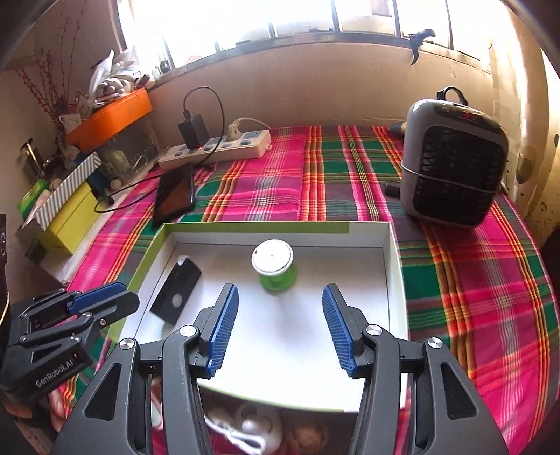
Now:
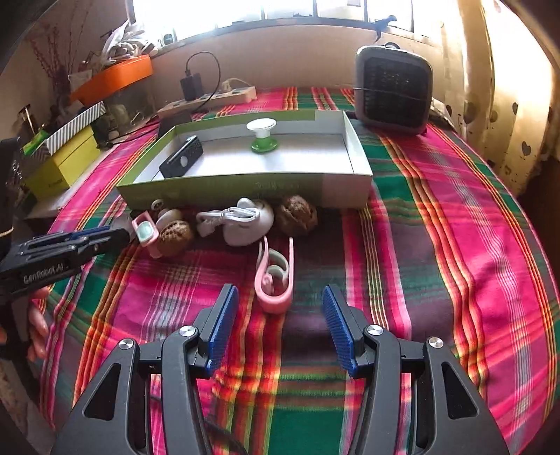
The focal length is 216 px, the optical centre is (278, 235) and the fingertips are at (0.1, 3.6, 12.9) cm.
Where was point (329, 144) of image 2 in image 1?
[366, 274]
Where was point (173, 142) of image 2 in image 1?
[167, 247]
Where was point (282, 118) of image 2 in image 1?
[305, 230]
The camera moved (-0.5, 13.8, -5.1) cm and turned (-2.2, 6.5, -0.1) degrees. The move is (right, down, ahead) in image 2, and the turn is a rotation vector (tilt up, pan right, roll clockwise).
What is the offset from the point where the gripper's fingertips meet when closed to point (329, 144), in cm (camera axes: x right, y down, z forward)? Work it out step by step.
Match in image 1: (366, 274)
Lens distortion: too large to triangulate
Depth ≈ 24.0 cm
Right of the camera ≈ 6.2 cm
Down from the camera ≈ -11.1 cm
Offset = (right, down, depth) - fingertips = (6.2, -11.1, 24.0) - (0.1, 3.6, 12.9) = (6.1, -14.7, 11.1) cm
Between the fingers? no
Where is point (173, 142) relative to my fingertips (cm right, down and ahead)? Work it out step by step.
Match in image 1: (167, 247)
Lens distortion: too large to triangulate
Depth ≈ 26.7 cm
Right of the camera ≈ -15.3 cm
Down from the camera ≈ -13.4 cm
Offset = (right, down, depth) - fingertips = (-15.3, -13.4, 26.7) - (0.1, 3.6, 12.9) = (-15.4, -17.0, 13.8) cm
Between the fingers? no
